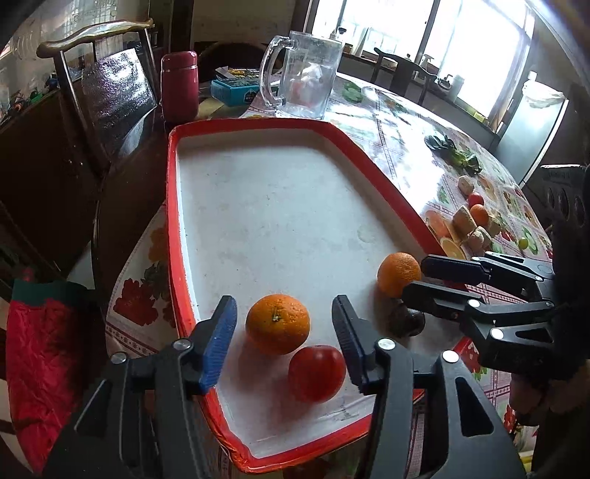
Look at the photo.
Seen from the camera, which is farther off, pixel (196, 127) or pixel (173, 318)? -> Pixel (196, 127)
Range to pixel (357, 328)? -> 8.6 centimeters
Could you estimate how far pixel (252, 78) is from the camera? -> 36.5 centimeters
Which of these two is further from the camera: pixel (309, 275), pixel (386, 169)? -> Pixel (386, 169)
